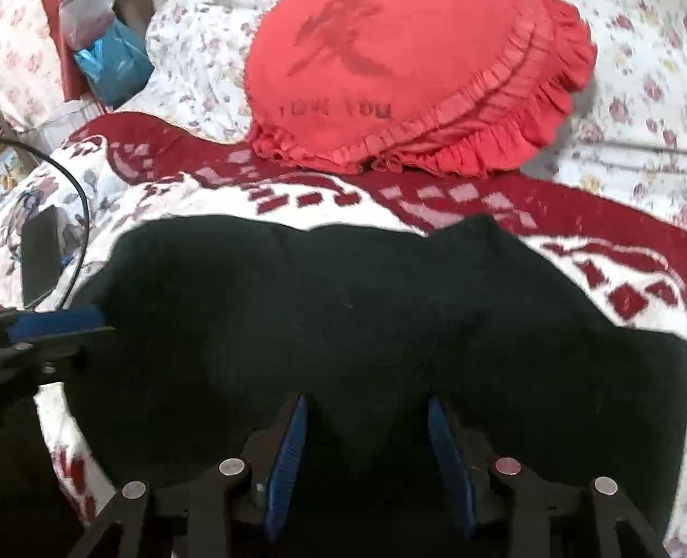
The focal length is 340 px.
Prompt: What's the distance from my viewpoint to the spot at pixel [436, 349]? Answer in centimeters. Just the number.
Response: 13.3

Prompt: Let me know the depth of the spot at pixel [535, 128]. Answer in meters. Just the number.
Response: 0.253

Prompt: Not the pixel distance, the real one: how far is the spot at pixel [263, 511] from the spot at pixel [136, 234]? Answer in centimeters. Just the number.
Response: 23.9

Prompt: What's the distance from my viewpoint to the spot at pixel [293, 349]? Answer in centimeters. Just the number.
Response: 14.5

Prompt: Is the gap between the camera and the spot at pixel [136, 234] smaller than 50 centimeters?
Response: Yes.

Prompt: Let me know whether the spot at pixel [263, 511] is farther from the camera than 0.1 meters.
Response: No.

